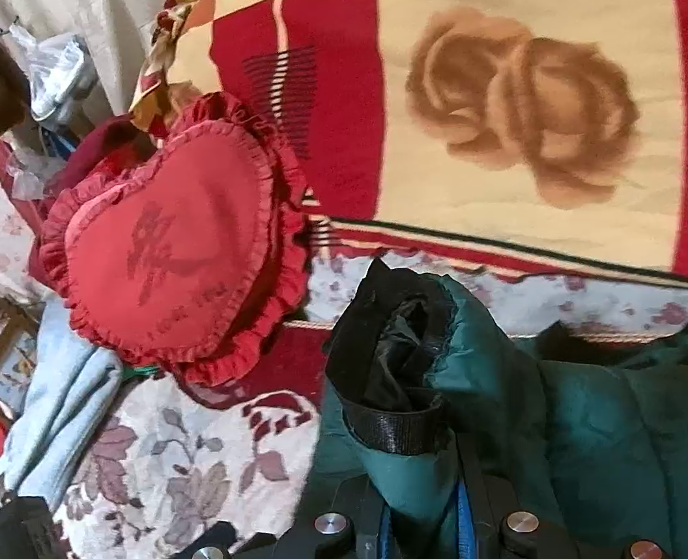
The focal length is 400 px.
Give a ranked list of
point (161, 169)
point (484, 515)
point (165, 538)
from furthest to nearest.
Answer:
point (161, 169)
point (165, 538)
point (484, 515)

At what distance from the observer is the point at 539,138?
29.0 cm

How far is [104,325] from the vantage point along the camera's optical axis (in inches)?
20.56

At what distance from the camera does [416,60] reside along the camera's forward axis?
33.6 cm

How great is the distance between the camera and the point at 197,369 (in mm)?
530

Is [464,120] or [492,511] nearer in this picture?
[492,511]

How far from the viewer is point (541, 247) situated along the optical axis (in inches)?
11.88

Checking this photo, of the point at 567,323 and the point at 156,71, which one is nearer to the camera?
the point at 567,323

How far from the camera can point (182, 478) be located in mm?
461

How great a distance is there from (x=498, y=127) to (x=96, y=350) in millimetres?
589

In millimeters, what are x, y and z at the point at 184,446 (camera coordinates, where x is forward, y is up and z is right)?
(490, -217, -228)

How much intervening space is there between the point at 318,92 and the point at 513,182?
0.229 metres

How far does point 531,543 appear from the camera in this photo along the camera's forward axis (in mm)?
57

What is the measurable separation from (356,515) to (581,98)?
324mm

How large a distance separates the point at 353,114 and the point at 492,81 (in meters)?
0.146

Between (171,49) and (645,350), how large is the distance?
74.3 centimetres

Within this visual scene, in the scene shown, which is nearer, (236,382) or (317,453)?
(317,453)

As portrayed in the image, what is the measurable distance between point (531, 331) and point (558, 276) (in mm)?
65

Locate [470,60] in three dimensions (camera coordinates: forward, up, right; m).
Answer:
(0.307, 0.198, 0.100)

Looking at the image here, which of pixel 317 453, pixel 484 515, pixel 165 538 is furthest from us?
pixel 165 538

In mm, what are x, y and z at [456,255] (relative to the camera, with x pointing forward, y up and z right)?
(354, 23, 101)

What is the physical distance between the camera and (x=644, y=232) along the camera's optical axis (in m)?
0.243

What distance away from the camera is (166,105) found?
573mm
